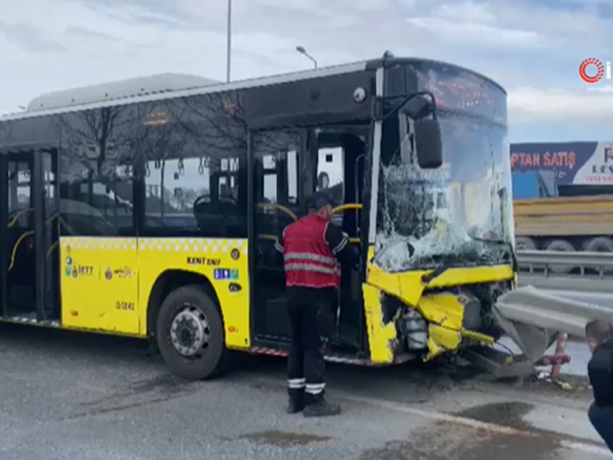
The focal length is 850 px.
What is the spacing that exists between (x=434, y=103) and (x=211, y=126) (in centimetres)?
245

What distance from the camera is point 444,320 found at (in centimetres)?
736

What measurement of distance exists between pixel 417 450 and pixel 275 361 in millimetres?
3579

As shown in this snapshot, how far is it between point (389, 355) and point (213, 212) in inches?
93.9

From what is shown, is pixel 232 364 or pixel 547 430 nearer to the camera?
pixel 547 430

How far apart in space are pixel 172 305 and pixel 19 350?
3.14 m

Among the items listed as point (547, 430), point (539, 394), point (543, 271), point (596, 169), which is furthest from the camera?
point (596, 169)

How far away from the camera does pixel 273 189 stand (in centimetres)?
789

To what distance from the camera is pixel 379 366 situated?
8.36m

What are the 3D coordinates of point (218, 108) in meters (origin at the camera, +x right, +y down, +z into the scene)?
(-0.87, -1.20, 8.39)

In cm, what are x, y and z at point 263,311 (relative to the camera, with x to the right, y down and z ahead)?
(-41, 77, 802)

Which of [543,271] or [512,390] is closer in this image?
[512,390]

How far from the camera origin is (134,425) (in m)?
6.95

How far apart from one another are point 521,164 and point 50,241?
29275 mm

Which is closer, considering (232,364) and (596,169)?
(232,364)

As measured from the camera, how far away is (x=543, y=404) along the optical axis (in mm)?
7446

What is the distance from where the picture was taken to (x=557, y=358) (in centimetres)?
812

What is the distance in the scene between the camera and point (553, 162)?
38025 mm

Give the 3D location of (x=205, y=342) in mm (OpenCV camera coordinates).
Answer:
(-1017, 1127, 8514)

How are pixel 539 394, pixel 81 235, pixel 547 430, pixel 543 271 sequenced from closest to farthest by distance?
1. pixel 547 430
2. pixel 539 394
3. pixel 81 235
4. pixel 543 271

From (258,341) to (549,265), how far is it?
32.3 ft

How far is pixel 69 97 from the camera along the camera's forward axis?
10643mm

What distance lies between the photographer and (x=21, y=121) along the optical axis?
10.4m
